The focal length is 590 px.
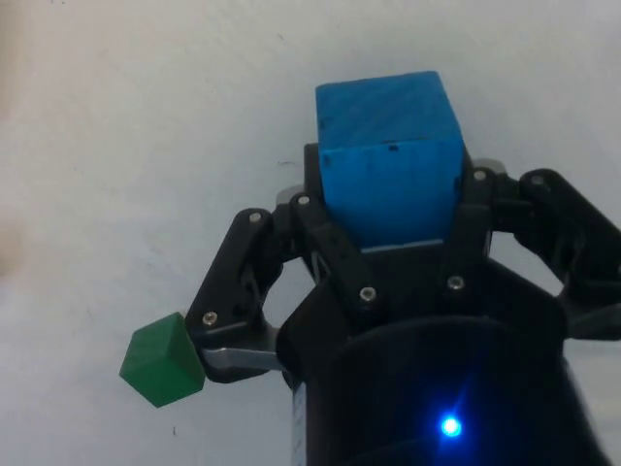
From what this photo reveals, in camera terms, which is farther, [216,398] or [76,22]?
[216,398]

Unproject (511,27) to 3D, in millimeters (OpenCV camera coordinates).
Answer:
(122, -132, 364)

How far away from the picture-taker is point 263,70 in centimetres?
38.0

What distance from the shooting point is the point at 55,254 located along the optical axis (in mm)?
471

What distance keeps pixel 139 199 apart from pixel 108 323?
13.7 centimetres

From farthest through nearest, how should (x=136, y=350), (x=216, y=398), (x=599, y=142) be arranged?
(x=216, y=398) → (x=136, y=350) → (x=599, y=142)

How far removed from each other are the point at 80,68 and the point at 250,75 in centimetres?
10.9

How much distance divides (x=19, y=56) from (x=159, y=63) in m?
0.088

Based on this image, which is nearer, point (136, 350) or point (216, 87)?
point (216, 87)

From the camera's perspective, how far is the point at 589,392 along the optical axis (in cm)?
56.9

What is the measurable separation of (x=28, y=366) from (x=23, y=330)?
47 millimetres

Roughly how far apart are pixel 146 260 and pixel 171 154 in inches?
3.96

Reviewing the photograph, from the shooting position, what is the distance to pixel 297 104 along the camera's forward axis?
15.49 inches

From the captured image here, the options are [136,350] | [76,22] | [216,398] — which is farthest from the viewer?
[216,398]

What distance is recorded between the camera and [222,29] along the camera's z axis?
36.5cm

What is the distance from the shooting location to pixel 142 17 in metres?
0.362

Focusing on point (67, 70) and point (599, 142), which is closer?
point (67, 70)

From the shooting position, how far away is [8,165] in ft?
1.389

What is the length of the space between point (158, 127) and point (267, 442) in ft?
1.184

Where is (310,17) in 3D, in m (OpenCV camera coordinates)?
(-0.001, -0.137, 0.361)

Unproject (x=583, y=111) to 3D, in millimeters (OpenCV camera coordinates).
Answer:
(180, -88, 395)

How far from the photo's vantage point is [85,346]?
532 mm

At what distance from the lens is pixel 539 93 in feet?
1.274
